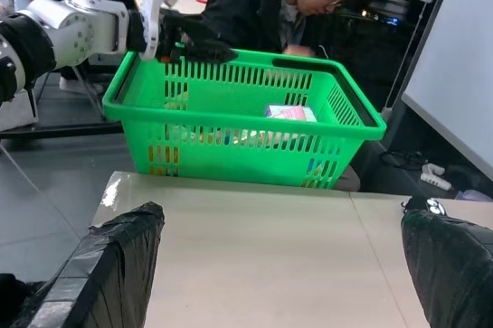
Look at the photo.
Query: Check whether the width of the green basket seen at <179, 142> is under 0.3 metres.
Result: No
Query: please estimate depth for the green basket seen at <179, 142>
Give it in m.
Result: Approximately 0.54 metres
